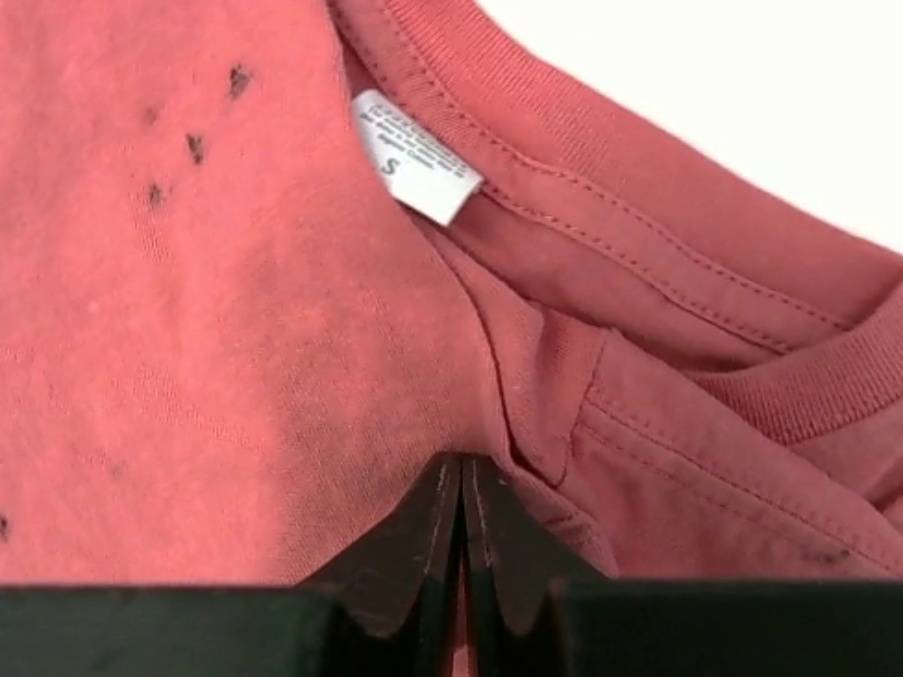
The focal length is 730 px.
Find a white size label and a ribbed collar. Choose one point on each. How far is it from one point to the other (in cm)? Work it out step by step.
White size label: at (417, 158), depth ≈ 13.3 cm
Ribbed collar: at (615, 176), depth ≈ 14.0 cm
Gap in the image plane ≈ 3.8 cm
Depth gap = 14.0 - 13.3 = 0.7 cm
Distance = √(gap in the image plane² + depth gap²) = √(3.8² + 0.7²) = 3.9 cm
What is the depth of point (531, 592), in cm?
7.7
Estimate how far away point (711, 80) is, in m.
0.14
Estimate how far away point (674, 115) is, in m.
0.14
